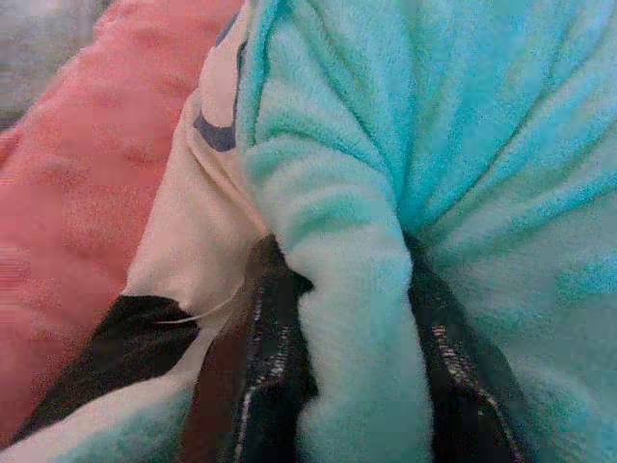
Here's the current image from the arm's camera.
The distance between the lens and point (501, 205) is 83 mm.
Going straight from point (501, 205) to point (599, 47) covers 38 mm.
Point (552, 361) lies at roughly 71 mm from the camera.
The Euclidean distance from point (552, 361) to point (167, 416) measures 69 mm.
